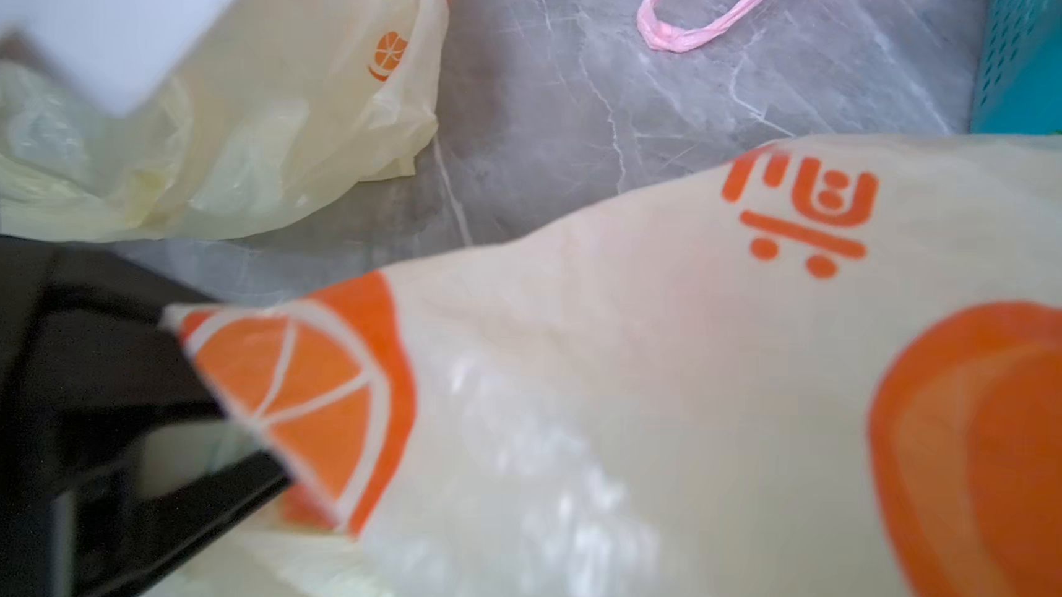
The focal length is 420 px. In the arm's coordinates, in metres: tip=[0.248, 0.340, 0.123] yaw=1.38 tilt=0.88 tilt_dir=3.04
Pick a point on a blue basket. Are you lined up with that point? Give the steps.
Blue basket: pixel (1053, 87)
Spot straight below the gripper: (604, 487)
Offset right in the image ~ 0.203 m
Offset up in the image ~ 0.151 m
Image right, in the arm's axes = (cos(yaw), sin(yaw)) = (cos(1.38), sin(1.38)) = (0.190, 0.982)
Image up, in the arm's axes = (-sin(yaw), cos(yaw)) = (-0.982, 0.190)
Move = offset right * image right + offset up * image up = 0.203 * (0.190, 0.982) + 0.151 * (-0.982, 0.190) = (-0.110, 0.228) m
Target = tip + move = (0.248, 0.340) + (-0.110, 0.228) = (0.138, 0.568) m
Distance to move = sqrt((-0.110)**2 + 0.228**2) = 0.253 m
Lined up (within 0.02 m)? 0.253 >= 0.02, so no
